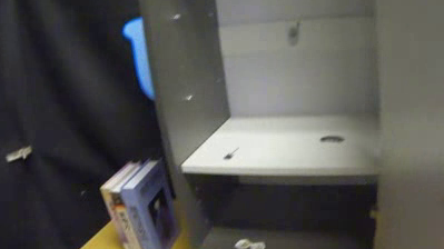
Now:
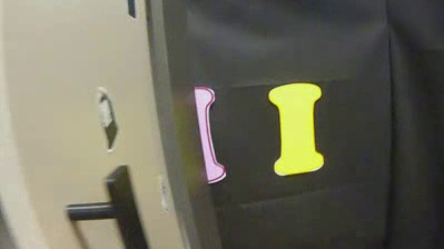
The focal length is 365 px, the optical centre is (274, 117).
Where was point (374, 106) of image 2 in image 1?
out of view
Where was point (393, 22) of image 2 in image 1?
out of view
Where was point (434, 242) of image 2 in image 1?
out of view
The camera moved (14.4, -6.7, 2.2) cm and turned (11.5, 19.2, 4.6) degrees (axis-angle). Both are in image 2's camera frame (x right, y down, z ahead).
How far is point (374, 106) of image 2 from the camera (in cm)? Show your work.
Same point in image 1: out of view, so can't triangulate
Estimated depth ~ 117.8 cm
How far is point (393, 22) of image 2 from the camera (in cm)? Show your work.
Same point in image 1: out of view, so can't triangulate
Estimated depth ~ 115.8 cm
